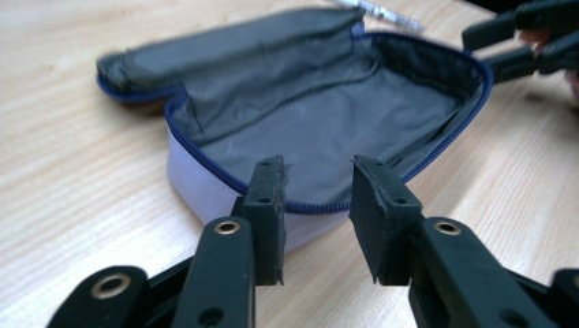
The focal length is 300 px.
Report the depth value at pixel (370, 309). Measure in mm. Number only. 142
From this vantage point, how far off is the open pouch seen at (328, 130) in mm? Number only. 216
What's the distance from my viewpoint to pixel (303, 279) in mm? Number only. 148
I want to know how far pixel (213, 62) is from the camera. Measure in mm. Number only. 210
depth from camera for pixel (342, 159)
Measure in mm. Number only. 199
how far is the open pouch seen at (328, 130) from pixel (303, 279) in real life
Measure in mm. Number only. 109
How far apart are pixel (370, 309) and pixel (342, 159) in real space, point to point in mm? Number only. 93
